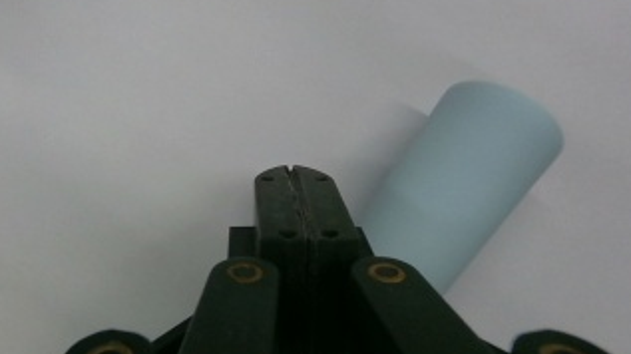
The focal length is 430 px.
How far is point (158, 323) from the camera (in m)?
0.112
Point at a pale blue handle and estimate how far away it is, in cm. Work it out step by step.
Pixel: (488, 144)
Edges: (410, 147), (507, 213)
Apparent size = sqrt((507 - 410)**2 + (213 - 147)**2) = 117 px
Actual size ~ 3.3 cm
Depth = focal length * actual size / apparent size = 430 * 3.3 / 117 = 12.1 cm
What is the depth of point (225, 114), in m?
0.123
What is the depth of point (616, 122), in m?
0.129
